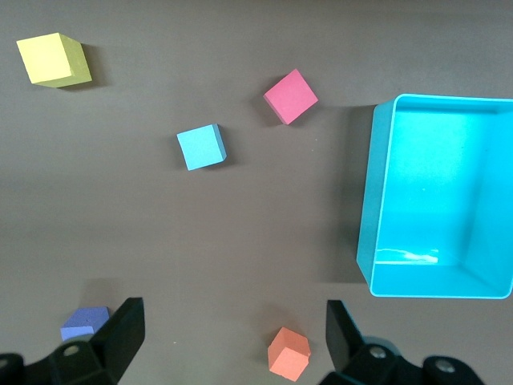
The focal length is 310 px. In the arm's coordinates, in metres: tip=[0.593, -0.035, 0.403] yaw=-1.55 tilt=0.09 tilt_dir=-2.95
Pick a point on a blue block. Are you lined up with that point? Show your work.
Blue block: pixel (202, 144)
Going straight down, the gripper lands at: (246, 181)
Error right in the image ≈ -0.067 m
Error up in the image ≈ 0.069 m
Image right, in the arm's axes = (cos(yaw), sin(yaw)) = (cos(-1.55), sin(-1.55)) = (0.021, -1.000)
Image up, in the arm's axes = (-sin(yaw), cos(yaw)) = (1.000, 0.021)
Move = error right · image right + error up · image up = -0.067 · (0.021, -1.000) + 0.069 · (1.000, 0.021) = (0.068, 0.068) m
Target = tip + move = (0.593, -0.035) + (0.068, 0.068) = (0.661, 0.033) m
Length of the move = √(0.068² + 0.068²) = 0.096 m
Lined up (within 0.02 m)? 0.096 ≥ 0.02, so no
